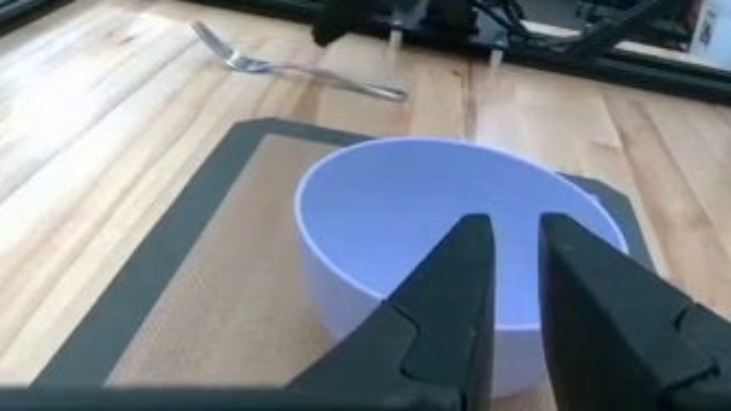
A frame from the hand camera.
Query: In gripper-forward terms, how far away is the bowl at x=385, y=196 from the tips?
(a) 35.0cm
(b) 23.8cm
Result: (b) 23.8cm
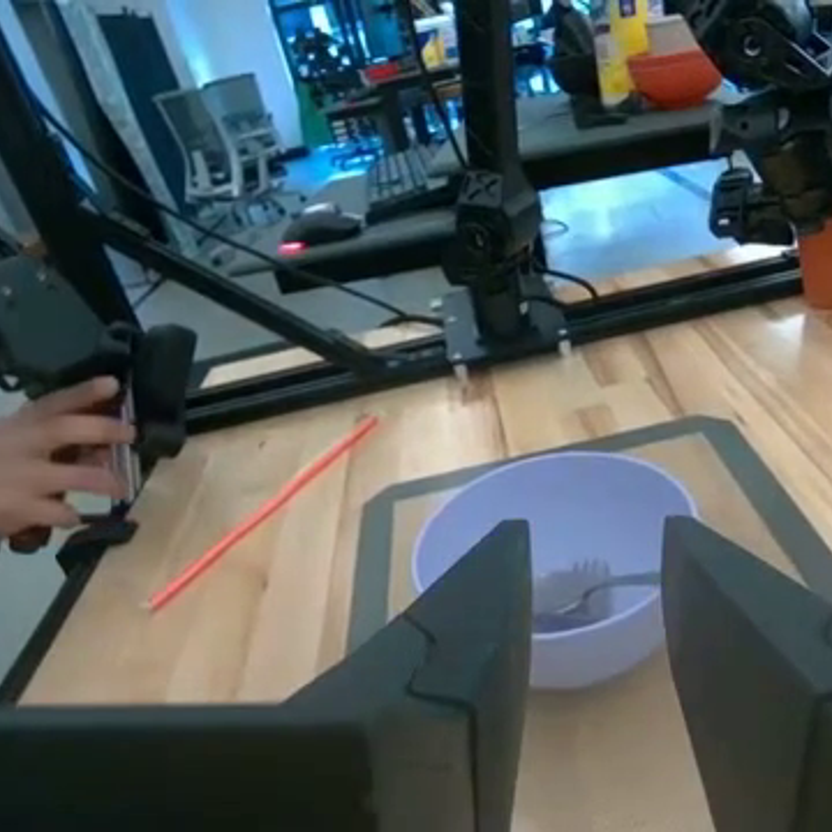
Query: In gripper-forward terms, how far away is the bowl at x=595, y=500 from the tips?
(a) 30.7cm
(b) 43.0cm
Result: (a) 30.7cm
